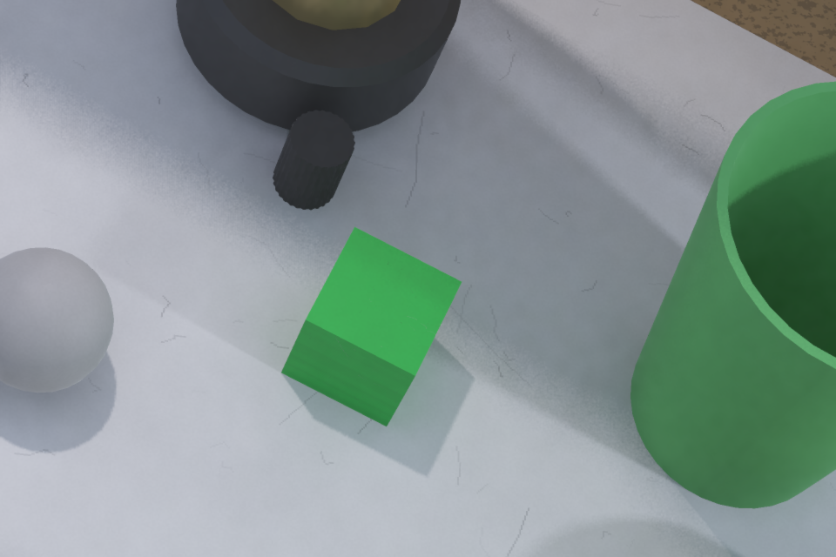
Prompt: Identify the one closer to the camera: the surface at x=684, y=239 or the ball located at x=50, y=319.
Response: The ball located at x=50, y=319 is closest.

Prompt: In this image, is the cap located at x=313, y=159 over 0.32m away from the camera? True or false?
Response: True

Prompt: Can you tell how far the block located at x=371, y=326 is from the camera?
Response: I'd estimate 0.720m.

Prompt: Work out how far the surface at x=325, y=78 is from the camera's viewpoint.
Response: About 0.756m.

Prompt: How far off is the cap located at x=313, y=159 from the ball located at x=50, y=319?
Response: It comes to 0.100m.

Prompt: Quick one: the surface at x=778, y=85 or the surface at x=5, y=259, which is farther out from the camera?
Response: The surface at x=778, y=85.

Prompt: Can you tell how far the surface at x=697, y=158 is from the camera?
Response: It's 0.816m away.

